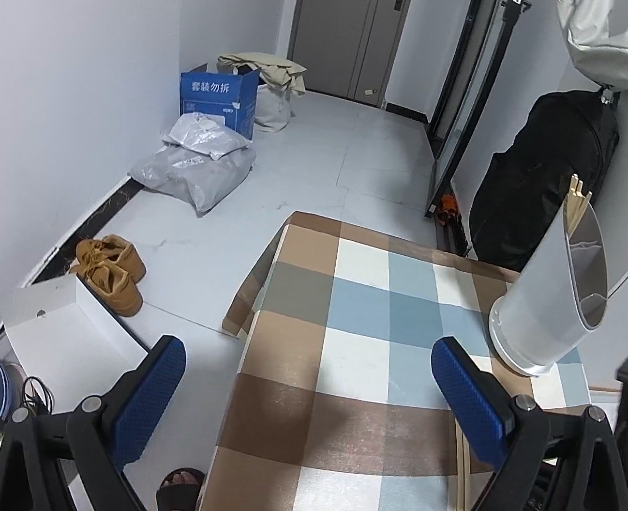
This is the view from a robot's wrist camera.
How far back from the lens is pixel [537, 154]? -> Roughly 455 millimetres
what is distance of pixel [423, 196] to the camera -> Roughly 1323 millimetres
Less than 1000 millimetres between the lens and pixel [417, 109]? -> No
Which object lies further away from the lens, pixel [200, 310] or pixel [501, 234]? -> Pixel [200, 310]
Which object, pixel [235, 7] or pixel [430, 347], has more distance to the camera? -> Pixel [235, 7]
How far apart, point to point, are pixel [417, 109] and pixel [423, 196]? -> Roughly 1341 millimetres
